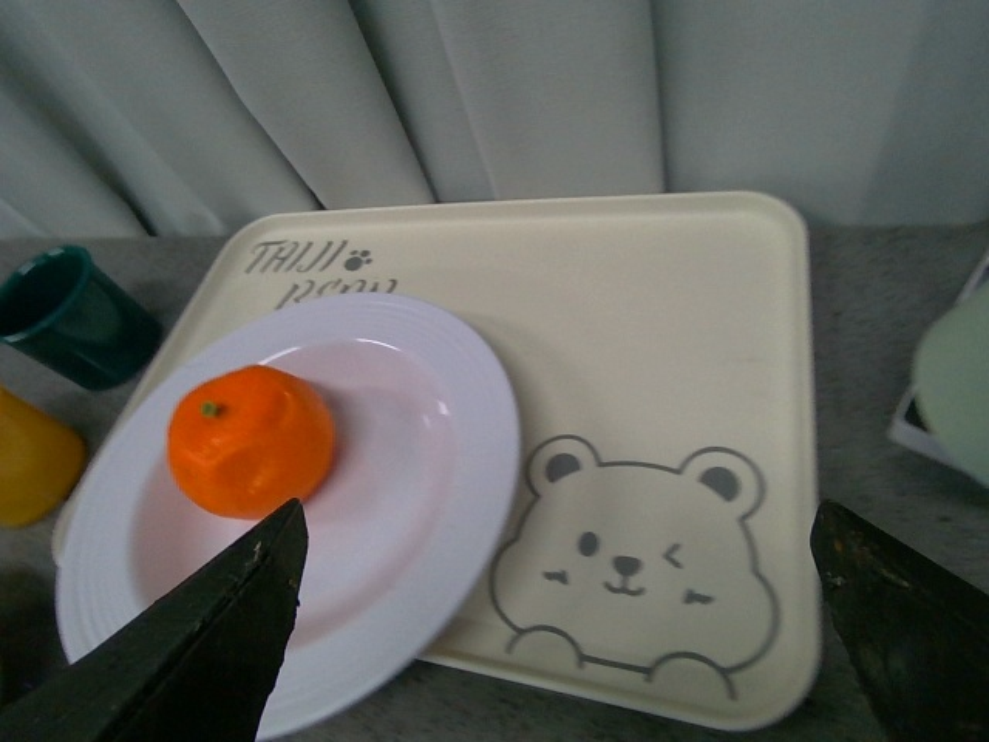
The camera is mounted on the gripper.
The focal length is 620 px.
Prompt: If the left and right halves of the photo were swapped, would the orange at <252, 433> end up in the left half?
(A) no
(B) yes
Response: (A) no

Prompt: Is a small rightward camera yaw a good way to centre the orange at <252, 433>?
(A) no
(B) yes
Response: (A) no

